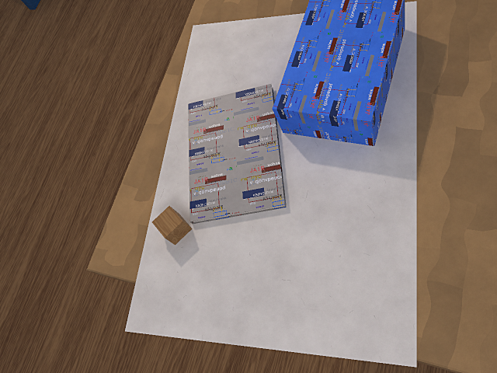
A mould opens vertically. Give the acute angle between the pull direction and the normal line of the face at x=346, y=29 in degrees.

0 degrees

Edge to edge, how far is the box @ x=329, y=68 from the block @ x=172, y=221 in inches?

7.7 inches

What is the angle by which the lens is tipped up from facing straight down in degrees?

29 degrees

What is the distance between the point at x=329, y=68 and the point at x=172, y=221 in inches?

11.9 inches

